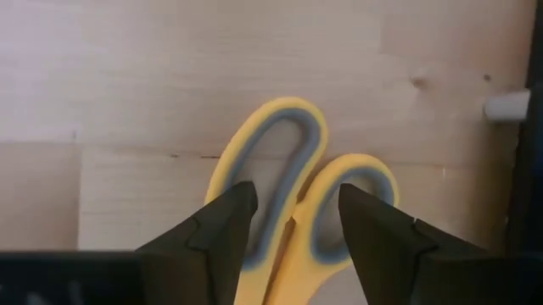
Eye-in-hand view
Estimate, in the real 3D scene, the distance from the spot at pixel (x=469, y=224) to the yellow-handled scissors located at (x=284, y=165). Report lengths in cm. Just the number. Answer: 9.7
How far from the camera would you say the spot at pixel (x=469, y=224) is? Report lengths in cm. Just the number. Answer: 13.0
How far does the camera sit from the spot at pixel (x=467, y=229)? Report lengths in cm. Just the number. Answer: 13.0
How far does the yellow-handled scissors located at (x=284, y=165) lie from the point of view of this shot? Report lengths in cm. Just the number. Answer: 10.7
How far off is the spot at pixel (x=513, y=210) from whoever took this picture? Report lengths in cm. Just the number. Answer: 12.0
